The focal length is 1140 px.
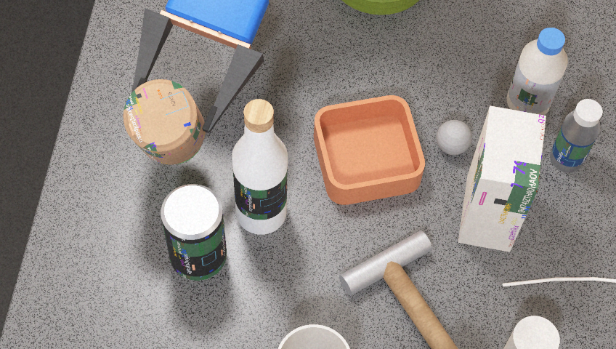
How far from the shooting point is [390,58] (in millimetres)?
1460

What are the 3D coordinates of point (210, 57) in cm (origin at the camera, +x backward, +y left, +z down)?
(-145.4, 12.4, -14.9)

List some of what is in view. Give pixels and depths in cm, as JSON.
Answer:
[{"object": "hammer", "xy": [401, 286], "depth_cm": 128.9}, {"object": "bottle", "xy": [577, 137], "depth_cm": 131.9}]

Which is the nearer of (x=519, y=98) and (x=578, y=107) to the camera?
(x=578, y=107)

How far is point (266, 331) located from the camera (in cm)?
128.6

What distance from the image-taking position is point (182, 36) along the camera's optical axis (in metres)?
1.467

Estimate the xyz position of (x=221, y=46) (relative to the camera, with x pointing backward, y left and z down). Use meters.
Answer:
(-1.462, 0.111, -0.163)

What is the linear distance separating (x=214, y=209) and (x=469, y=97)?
395 millimetres

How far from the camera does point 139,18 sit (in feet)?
4.852

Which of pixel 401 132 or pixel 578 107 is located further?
pixel 401 132

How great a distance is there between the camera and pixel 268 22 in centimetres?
148.1

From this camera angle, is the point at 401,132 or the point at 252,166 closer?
the point at 252,166

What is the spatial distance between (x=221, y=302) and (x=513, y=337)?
1.078 ft

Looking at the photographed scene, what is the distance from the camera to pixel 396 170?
1.382 m

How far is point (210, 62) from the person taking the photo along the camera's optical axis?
145.1 centimetres

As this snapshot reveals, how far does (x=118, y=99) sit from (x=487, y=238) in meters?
0.485

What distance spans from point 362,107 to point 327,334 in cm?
31.5

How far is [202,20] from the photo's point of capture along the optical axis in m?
1.260
